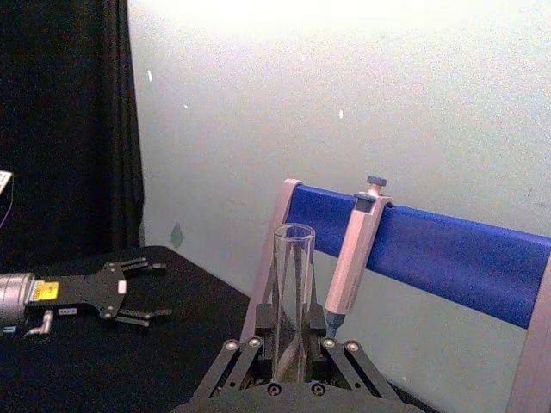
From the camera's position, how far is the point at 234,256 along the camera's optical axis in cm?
71.7

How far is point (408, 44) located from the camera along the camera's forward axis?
401 millimetres

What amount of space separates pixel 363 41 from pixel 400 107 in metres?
0.10

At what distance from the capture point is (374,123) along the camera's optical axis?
44.7cm

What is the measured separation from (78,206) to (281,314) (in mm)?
980

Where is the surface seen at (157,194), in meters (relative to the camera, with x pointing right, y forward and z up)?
(-0.321, 0.941, 0.036)

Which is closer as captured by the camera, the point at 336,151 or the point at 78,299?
the point at 78,299

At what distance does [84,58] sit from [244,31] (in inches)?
21.17

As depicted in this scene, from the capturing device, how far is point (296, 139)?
549 mm

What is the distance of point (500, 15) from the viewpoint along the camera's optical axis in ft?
1.09

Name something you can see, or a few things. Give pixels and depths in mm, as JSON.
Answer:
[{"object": "test tube", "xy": [294, 293], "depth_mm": 135}]

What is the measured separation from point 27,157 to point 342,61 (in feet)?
2.67

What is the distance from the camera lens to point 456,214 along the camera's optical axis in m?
0.39

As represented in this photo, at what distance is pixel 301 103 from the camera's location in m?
0.53

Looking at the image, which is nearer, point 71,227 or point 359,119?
point 359,119

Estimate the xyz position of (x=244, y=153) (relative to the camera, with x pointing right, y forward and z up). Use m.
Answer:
(-0.057, 0.652, 0.102)

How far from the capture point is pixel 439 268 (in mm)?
288

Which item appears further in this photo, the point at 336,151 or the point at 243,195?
the point at 243,195
